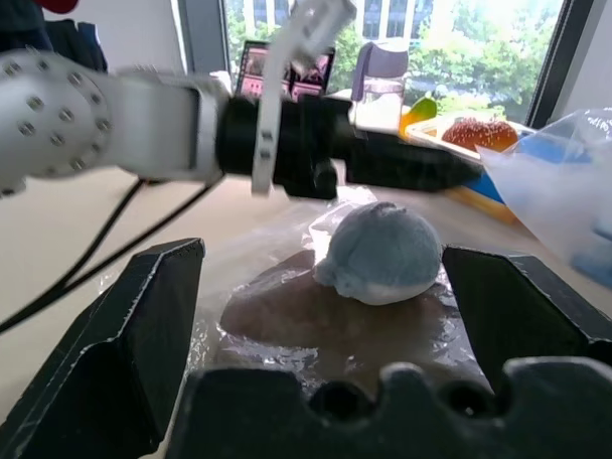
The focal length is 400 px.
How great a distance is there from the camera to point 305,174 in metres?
0.21

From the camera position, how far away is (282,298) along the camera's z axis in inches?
10.34

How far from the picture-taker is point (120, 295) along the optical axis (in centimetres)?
6.5

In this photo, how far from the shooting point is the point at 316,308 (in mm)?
254

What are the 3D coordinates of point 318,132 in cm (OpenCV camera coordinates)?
(0.7, -5.1, 20.8)

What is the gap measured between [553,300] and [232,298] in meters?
0.23

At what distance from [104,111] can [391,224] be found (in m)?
0.16

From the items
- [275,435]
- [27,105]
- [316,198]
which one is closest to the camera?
[275,435]

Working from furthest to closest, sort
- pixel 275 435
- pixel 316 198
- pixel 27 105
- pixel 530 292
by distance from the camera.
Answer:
1. pixel 316 198
2. pixel 27 105
3. pixel 530 292
4. pixel 275 435

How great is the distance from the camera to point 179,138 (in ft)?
0.66

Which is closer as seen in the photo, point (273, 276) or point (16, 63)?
point (16, 63)

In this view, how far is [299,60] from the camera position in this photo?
206 mm

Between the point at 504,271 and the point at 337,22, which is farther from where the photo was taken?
the point at 337,22

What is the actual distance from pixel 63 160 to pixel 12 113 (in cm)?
2.8

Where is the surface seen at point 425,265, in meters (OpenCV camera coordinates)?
(0.071, 0.021, 0.237)

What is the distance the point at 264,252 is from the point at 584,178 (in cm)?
22.8

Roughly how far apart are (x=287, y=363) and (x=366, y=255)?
0.252 feet

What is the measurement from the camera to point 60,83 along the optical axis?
171mm

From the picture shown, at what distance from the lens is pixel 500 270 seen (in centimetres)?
7.8

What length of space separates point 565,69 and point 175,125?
718mm

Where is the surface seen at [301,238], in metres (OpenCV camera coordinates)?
(-0.004, 0.007, 0.324)

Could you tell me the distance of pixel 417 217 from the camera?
0.25m

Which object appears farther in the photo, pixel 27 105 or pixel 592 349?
pixel 27 105
